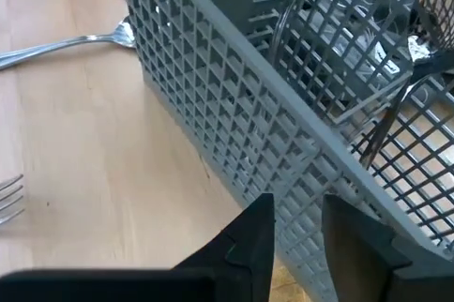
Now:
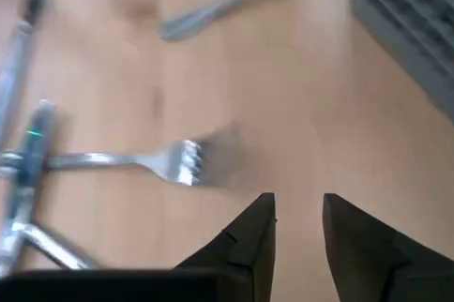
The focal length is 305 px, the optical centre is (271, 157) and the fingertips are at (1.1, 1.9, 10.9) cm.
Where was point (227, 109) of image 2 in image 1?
[20, 163]
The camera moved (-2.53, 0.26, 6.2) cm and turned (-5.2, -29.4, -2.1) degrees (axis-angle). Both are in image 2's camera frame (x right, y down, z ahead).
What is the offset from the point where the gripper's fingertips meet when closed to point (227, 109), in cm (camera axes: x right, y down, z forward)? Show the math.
In image 1: (20, 163)
Lens distortion: too large to triangulate
Depth: about 19.7 cm
Right of the camera = (x - centre x) * depth / focal length = (227 - 271) * 19.7 / 305 = -2.8 cm
Down from the camera = (y - centre y) * depth / focal length = (109 - 157) * 19.7 / 305 = -3.1 cm
From the fingertips = (right, down, depth) - fingertips = (-2.8, -3.1, 19.7) - (1.1, 1.9, 10.9) = (-3.9, -5.0, 8.8) cm
Between the fingers? no
